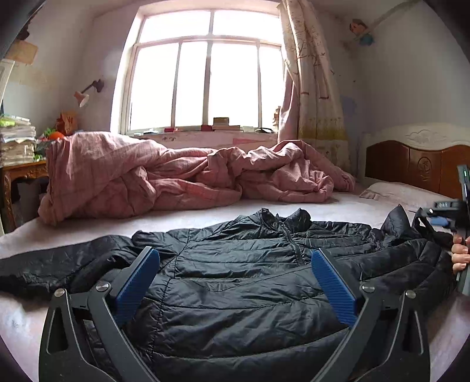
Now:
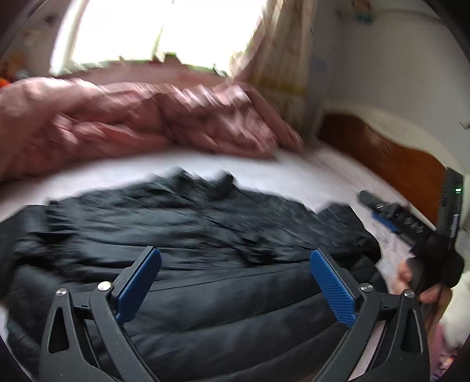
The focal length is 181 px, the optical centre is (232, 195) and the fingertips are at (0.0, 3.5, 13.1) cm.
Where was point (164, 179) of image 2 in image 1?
[248, 216]
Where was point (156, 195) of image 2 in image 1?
[244, 229]
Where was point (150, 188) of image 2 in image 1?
[237, 223]
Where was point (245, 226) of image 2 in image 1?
[326, 246]
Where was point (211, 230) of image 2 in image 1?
[299, 249]
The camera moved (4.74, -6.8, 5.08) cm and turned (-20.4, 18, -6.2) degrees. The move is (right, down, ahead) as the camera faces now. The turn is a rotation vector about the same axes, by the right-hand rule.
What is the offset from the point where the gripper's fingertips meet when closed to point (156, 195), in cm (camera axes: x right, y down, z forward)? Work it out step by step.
In image 1: (244, 229)
Lens distortion: small
With the camera's turn undone = (244, 229) rotated by (20.4, -18, 6.2) degrees = (185, 161)
Parallax in y = 161 - 195 = -34 px
Pixels from centre = 161 - 195 = -34 px
Depth = (focal length * move down - pixels from centre * move ahead) / parallax = (181 * (-6.8) - (-34) * 5.08) / (-34) = (-1230.8 - (-172.72)) / (-34) = -1058.08 / (-34) = 31.1 cm
Right of the camera ~ -14.0 cm
Down from the camera ~ -0.1 cm
From the fingertips = (right, down, depth) - fingertips = (-14.0, -0.1, 31.1) - (0.0, 3.5, 13.1) = (-14.0, -3.6, 18.0) cm
Is that point where the fingertips would close? no
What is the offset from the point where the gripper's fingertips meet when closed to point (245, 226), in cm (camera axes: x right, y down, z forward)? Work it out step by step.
In image 1: (326, 246)
Lens distortion: too large to triangulate
Estimated depth ~ 32.5 cm
Right of the camera = (x - centre x) * depth / focal length = (245 - 232) * 32.5 / 181 = 2.3 cm
Down from the camera = (y - centre y) * depth / focal length = (226 - 195) * 32.5 / 181 = 5.6 cm
From the fingertips = (right, down, depth) - fingertips = (2.3, 5.6, 32.5) - (0.0, 3.5, 13.1) = (2.3, 2.1, 19.4) cm
Is that point where the fingertips would close? no
